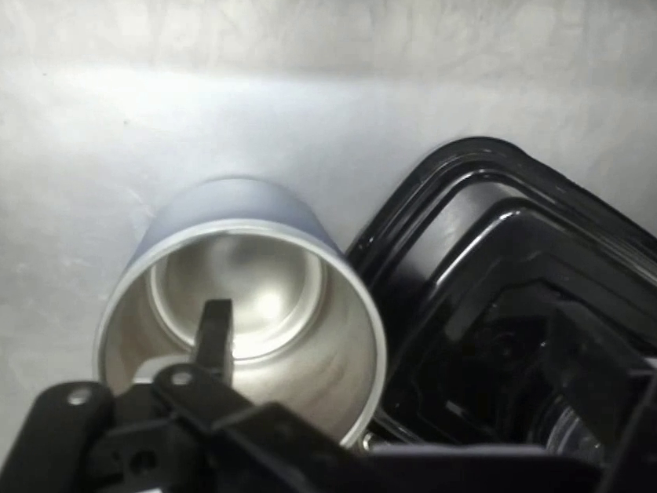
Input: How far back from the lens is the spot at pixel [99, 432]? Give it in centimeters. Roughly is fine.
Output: About 10 centimeters from the camera.
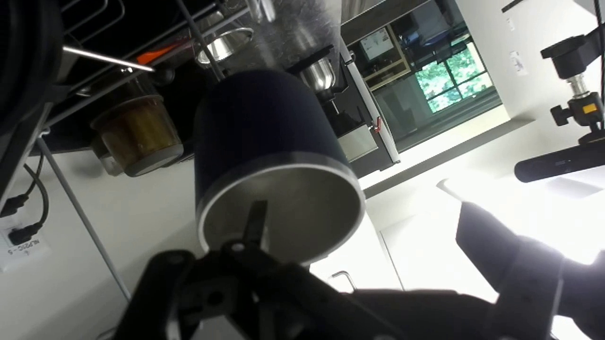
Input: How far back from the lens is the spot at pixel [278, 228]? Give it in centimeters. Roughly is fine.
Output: About 22 centimeters from the camera.
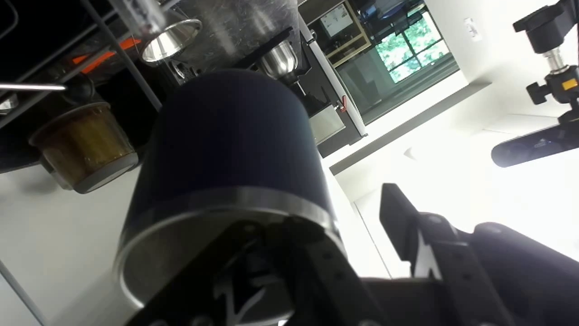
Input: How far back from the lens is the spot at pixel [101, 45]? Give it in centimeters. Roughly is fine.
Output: About 23 centimeters from the camera.
